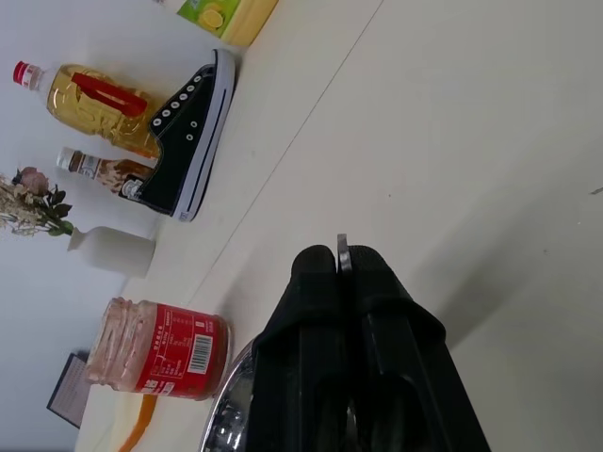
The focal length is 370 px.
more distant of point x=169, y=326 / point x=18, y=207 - Point x=18, y=207.
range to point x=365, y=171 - 18.5 cm.
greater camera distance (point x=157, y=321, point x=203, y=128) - Point x=203, y=128.
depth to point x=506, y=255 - 10.7 cm.
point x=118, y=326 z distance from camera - 22.6 cm.
